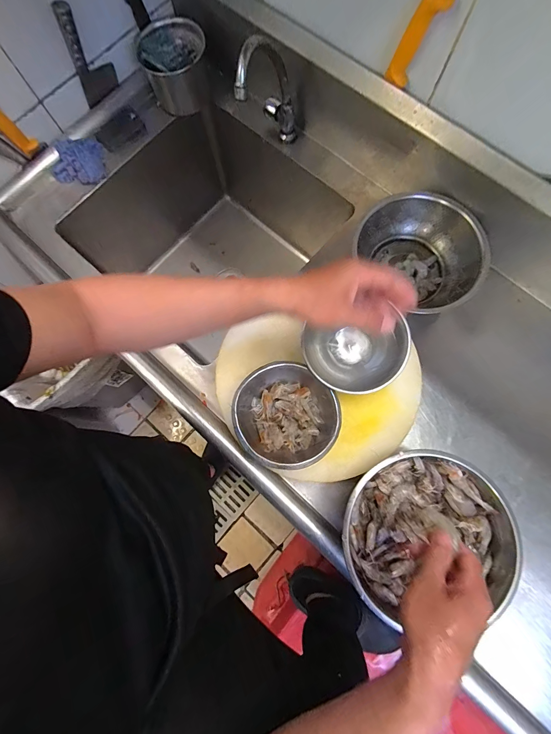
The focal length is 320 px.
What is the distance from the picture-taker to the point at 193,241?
1102mm

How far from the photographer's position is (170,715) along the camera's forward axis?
1.188 feet

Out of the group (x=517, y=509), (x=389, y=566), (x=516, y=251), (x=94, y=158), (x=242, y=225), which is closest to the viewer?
(x=389, y=566)

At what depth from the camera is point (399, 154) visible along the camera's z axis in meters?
0.649

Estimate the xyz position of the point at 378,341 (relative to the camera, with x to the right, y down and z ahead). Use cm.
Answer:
(17.7, -4.4, 55.3)

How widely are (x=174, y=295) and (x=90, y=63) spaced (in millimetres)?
724

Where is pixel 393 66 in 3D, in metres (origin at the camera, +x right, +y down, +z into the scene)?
(0.195, -0.497, 0.529)

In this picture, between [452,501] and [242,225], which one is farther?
[242,225]

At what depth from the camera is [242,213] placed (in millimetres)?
1055

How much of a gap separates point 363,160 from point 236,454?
2.261ft

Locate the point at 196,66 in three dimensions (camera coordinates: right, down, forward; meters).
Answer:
(-0.168, -0.638, 0.681)

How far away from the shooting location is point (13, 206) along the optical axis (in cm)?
73.2

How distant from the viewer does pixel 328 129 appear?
709 millimetres

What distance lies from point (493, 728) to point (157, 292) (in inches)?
44.23

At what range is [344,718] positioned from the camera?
28.8cm

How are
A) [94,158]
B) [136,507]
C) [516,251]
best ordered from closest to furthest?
[136,507] < [516,251] < [94,158]

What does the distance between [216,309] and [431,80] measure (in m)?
0.531

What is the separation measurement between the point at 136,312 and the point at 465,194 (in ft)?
2.120

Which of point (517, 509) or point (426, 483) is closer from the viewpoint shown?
point (426, 483)

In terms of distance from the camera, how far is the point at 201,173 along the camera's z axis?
0.835 meters

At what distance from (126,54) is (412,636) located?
1.135m

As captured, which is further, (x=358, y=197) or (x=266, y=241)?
(x=266, y=241)

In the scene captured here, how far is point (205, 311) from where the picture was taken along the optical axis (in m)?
0.376
